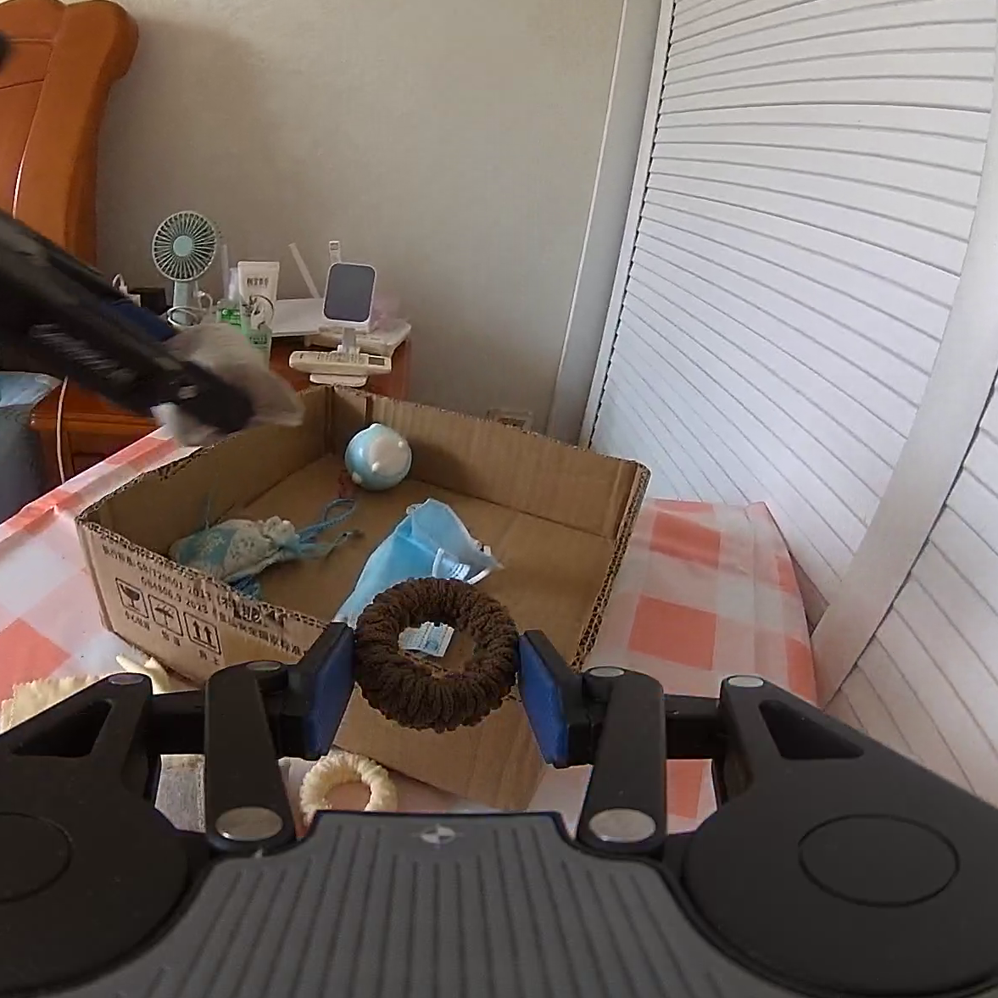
Operator: To get to the small green fan, does the pale blue drawstring bag at (x=235, y=550) need to travel up or down in the frame?
Robot: up
Operator: Looking at the gripper camera image, is the round blue toy wider than 0.06 meters?
Robot: no
Operator: Someone wants to drag the small green fan to the round blue toy. Do they drag it right or left in the picture?
Robot: right
